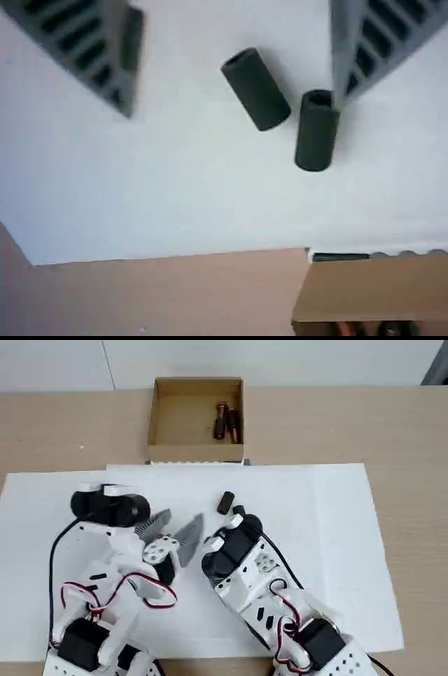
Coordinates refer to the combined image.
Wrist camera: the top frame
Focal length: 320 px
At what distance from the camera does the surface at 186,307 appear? 0.238 m
